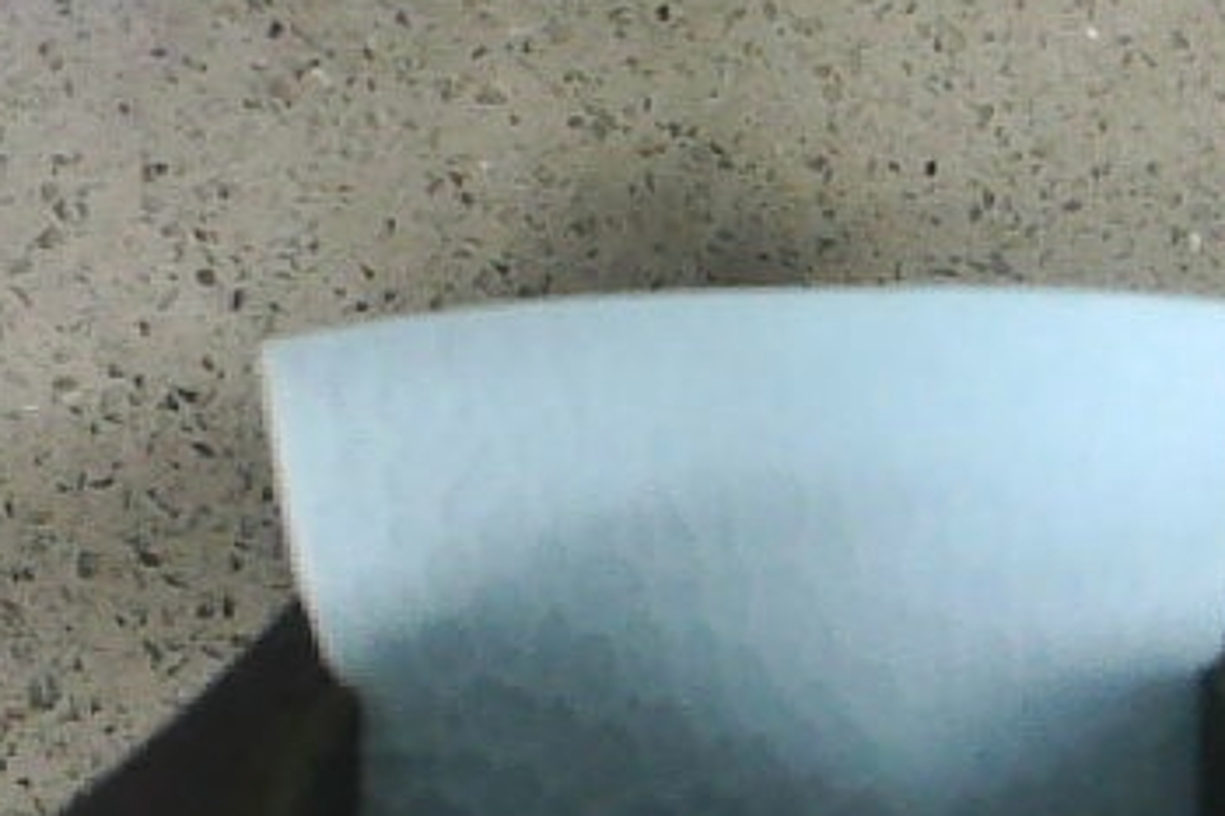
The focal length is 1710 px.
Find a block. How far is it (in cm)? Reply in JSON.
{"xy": [768, 562], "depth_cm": 9.6}
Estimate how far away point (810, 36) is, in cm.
25.7
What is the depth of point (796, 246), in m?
0.25
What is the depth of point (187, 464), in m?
0.23
